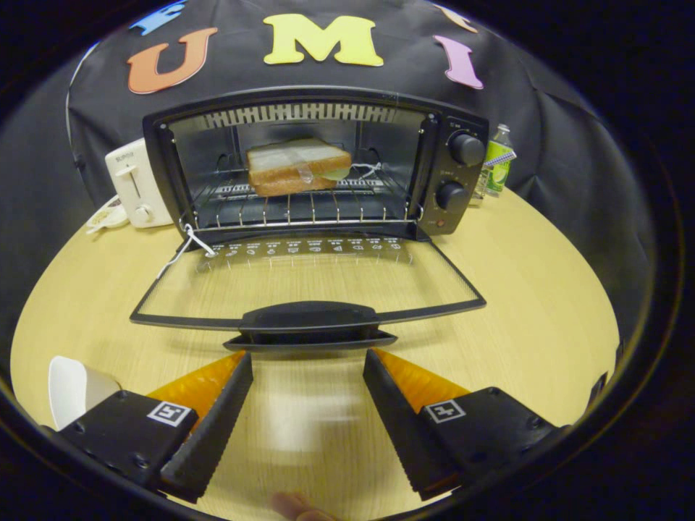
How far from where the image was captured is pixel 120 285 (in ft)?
0.591

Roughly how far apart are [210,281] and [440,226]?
267 mm

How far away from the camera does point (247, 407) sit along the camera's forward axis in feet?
0.386

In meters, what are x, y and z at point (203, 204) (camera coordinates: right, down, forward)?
(-0.160, -0.076, 0.227)

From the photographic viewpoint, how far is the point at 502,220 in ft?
1.243

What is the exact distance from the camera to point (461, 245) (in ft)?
0.991

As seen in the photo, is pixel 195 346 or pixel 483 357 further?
pixel 483 357

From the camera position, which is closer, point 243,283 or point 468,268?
point 243,283

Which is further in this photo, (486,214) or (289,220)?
(486,214)

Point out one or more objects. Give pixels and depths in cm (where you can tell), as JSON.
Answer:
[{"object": "black handle", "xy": [309, 322]}, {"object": "white pop-up toaster", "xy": [135, 184], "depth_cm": 20.6}, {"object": "green-labelled bottle", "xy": [496, 163]}, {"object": "small dish", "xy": [105, 215]}, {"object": "wire rack", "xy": [302, 206]}, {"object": "white plate", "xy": [74, 390]}]

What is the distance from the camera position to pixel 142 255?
8.96 inches

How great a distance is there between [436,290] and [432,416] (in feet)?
0.595

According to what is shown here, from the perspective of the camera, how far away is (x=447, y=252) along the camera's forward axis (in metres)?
0.289

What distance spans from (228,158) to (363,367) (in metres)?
0.371

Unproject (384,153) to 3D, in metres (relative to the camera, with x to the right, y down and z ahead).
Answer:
(0.058, -0.175, 0.305)

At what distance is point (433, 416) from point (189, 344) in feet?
0.591

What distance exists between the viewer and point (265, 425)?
0.356ft

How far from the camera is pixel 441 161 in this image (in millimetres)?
206
